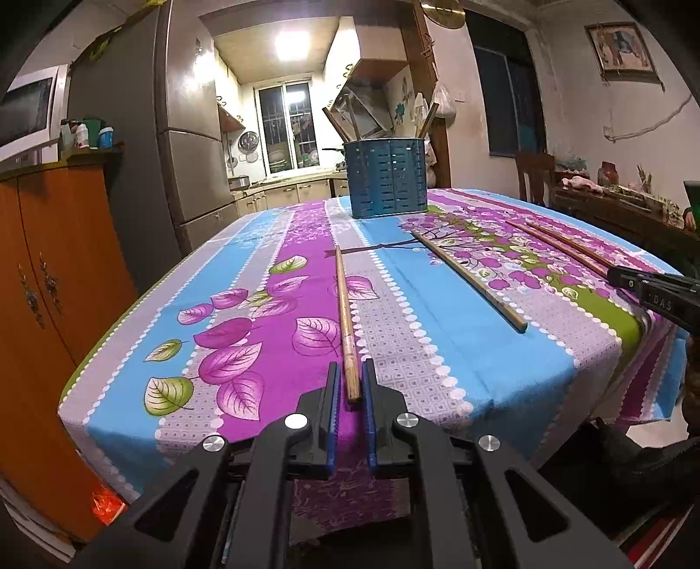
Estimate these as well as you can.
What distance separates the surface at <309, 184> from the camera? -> Around 301 centimetres.
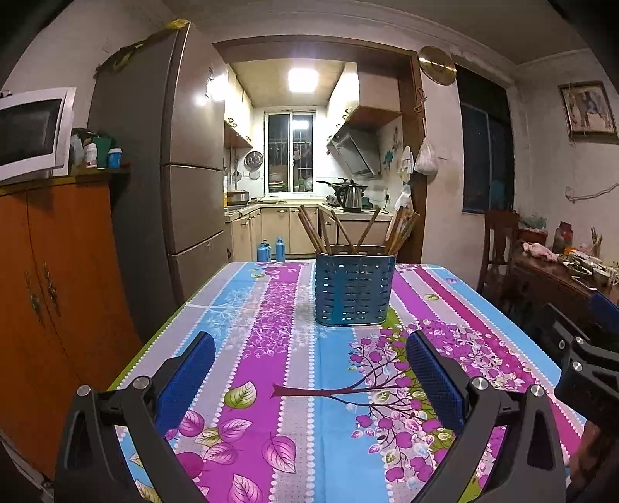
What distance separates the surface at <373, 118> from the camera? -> Around 181 centimetres.
